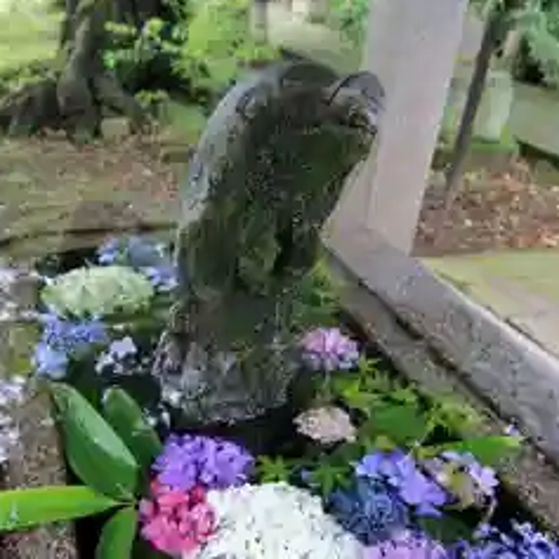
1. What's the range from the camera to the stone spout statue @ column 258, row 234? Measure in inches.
around 31.9 inches
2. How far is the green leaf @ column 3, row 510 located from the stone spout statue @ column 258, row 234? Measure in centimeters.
around 35.0 centimeters
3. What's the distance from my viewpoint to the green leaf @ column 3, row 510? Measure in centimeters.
around 74.8 centimeters
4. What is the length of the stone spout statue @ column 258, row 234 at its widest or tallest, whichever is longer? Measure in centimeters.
around 36.4 centimeters
